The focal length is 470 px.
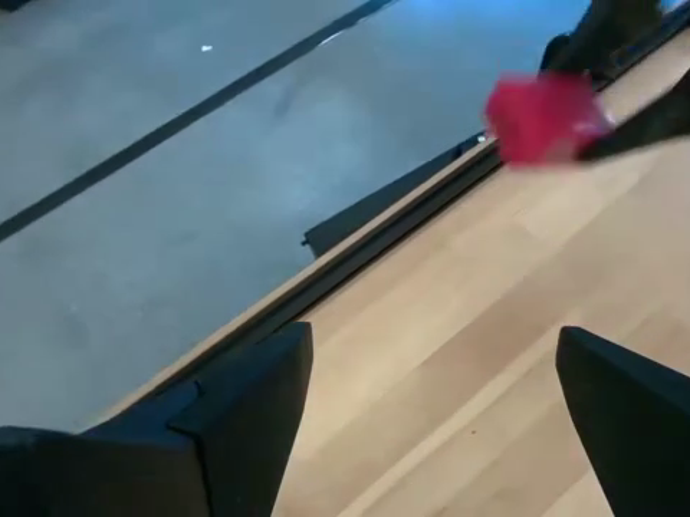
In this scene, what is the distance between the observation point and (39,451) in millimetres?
38

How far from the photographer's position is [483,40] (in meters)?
1.725

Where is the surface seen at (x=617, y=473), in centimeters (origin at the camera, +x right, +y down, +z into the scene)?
(4.8, 3.8, 7.7)

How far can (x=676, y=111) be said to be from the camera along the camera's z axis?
197 millimetres

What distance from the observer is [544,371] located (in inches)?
14.37

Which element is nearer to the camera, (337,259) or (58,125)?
(337,259)

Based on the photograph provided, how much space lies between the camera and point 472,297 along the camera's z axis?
1.320ft

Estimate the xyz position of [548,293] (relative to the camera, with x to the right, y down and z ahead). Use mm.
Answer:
(179, 31, 393)

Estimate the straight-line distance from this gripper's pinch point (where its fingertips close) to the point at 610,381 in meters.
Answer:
0.040

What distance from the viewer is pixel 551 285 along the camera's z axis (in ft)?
1.299

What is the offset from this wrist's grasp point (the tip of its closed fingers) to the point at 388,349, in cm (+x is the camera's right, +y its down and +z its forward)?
(1.7, 5.8, 28.6)

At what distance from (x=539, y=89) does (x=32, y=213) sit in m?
1.819

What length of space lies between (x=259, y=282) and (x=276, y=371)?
4.366 ft

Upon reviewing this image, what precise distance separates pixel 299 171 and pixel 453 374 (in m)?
1.265

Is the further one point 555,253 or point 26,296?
point 26,296

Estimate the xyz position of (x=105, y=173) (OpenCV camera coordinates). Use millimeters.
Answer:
(-819, -294, 1685)

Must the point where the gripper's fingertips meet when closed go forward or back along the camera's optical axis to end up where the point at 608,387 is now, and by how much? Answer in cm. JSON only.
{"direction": "back", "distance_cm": 2.9}

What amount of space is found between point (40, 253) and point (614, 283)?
168.0cm

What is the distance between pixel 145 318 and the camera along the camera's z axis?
4.587 feet

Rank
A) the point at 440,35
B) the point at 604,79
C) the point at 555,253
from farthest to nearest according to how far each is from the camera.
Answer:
1. the point at 440,35
2. the point at 604,79
3. the point at 555,253

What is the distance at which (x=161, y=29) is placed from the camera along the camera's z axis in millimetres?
2003

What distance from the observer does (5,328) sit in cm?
146.2

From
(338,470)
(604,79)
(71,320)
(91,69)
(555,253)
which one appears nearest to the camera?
(338,470)

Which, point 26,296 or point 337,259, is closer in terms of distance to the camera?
point 337,259

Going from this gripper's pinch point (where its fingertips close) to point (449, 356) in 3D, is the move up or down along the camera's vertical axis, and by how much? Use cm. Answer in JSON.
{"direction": "down", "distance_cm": 6.2}

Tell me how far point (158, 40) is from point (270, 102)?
25.02 inches

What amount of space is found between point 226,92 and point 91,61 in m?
0.635
